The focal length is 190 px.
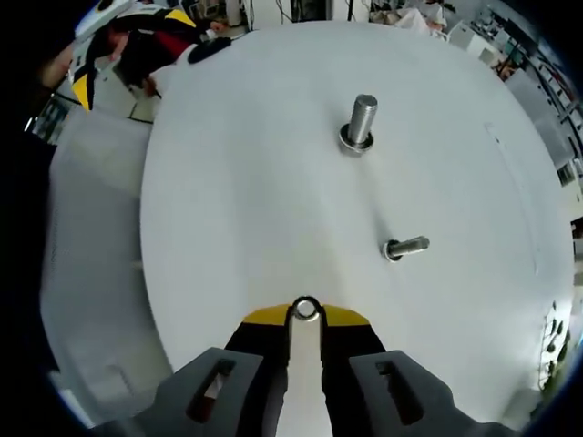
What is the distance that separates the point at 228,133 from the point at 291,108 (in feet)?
0.272

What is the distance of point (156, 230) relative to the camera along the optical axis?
0.183 metres

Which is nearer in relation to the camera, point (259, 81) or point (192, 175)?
point (192, 175)

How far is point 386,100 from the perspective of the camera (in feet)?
0.673

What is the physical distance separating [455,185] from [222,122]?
298mm

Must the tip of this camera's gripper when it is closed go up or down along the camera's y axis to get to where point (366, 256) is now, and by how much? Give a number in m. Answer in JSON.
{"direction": "up", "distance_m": 0.032}

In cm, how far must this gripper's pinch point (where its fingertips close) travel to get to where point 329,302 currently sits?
3.8

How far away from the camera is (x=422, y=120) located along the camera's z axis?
0.195 m

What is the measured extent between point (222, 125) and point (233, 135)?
2.8 cm

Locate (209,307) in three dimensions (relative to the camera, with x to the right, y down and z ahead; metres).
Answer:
(-0.085, 0.081, 0.159)

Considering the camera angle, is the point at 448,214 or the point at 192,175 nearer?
the point at 448,214

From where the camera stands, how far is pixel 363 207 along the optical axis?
172 millimetres

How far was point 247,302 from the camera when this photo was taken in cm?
15.9

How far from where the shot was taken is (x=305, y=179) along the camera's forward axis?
183 mm

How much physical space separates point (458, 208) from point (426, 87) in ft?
0.738

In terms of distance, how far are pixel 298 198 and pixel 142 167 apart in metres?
0.247

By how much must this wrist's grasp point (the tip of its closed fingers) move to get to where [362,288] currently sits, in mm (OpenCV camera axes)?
(52, -5, 30)

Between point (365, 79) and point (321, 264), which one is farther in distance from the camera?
point (365, 79)

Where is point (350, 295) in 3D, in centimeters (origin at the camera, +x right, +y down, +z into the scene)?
(4.5, 6.3, 15.5)

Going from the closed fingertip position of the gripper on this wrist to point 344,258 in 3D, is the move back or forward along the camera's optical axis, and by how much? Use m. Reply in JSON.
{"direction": "forward", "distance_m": 0.037}

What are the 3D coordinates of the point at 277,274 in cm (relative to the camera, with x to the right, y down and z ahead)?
(-1.8, 4.5, 16.4)

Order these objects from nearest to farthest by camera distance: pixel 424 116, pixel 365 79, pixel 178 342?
pixel 178 342 < pixel 424 116 < pixel 365 79

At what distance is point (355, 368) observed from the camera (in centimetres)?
5.3

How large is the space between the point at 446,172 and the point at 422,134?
58 millimetres

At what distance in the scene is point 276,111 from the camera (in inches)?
8.18

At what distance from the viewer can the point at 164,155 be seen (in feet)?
0.684

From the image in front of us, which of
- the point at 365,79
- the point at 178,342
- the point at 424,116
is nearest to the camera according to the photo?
the point at 178,342
